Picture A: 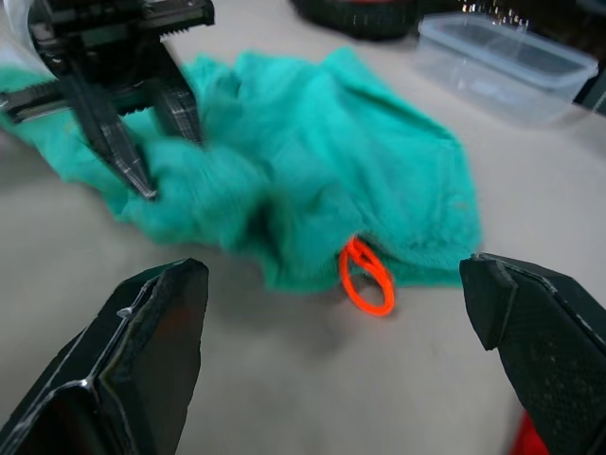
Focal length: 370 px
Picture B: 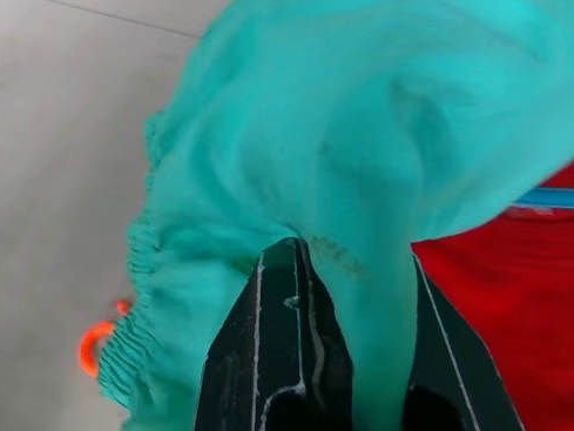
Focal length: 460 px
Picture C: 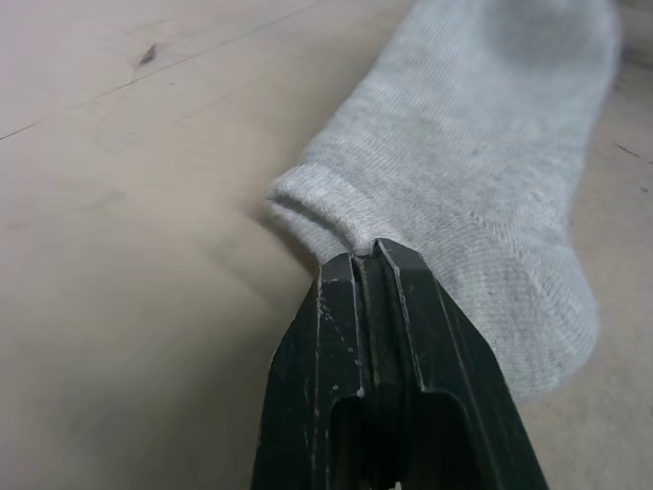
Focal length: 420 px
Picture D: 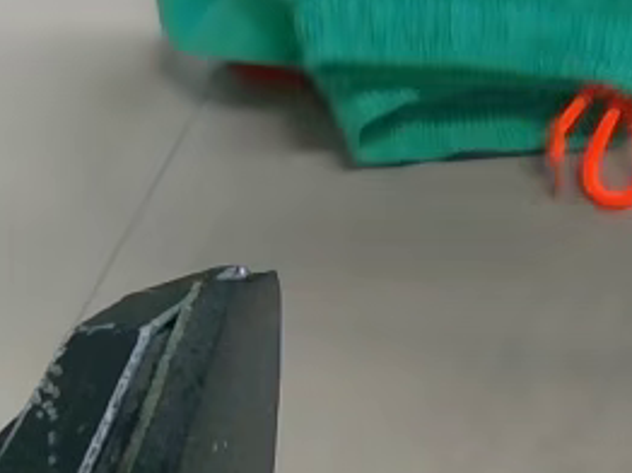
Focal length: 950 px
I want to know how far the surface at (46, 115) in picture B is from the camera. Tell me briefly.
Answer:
0.257 m.
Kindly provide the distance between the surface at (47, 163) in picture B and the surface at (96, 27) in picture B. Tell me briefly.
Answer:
Around 0.088 m.
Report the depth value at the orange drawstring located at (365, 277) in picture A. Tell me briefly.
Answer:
That's 0.232 m.
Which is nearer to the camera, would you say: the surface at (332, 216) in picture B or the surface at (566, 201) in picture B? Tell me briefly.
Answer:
The surface at (332, 216) in picture B, by the look of it.
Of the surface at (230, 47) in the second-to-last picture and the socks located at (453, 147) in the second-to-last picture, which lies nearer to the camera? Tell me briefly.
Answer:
That's the socks located at (453, 147) in the second-to-last picture.
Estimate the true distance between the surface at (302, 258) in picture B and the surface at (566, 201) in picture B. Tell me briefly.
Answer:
It comes to 0.162 m.
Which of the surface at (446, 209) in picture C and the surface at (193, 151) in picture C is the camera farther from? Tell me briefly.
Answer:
The more distant is the surface at (193, 151) in picture C.
